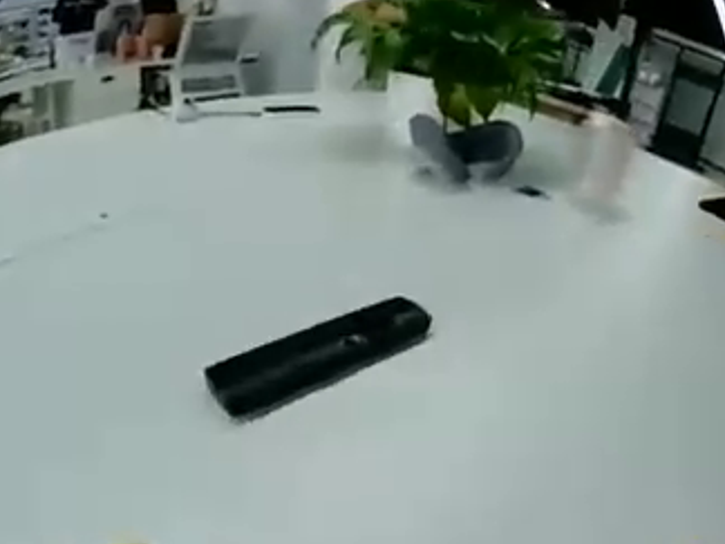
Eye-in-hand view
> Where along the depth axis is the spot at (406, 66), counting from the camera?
Around 65.4cm
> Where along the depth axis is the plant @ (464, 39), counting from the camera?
Around 60.0cm
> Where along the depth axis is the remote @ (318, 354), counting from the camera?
Around 27.2cm
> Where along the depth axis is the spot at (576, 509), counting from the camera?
Around 19.8cm
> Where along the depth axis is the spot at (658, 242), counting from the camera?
Around 56.1cm
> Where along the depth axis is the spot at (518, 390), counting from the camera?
Around 27.8cm
